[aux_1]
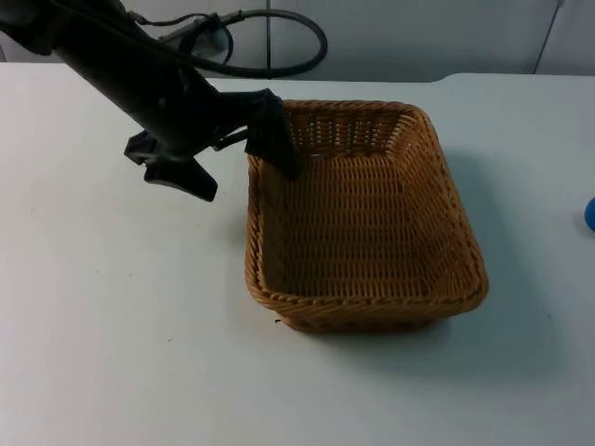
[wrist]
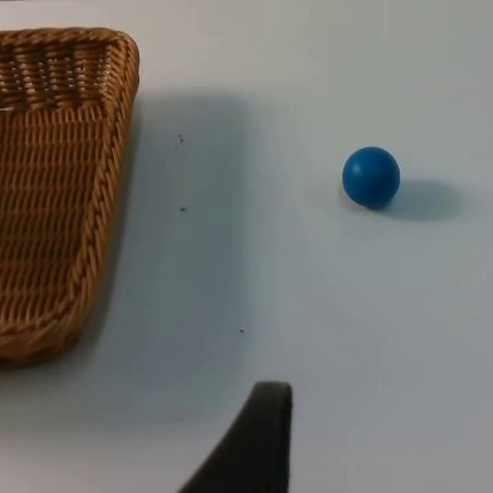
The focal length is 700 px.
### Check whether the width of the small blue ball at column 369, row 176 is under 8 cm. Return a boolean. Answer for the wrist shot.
true

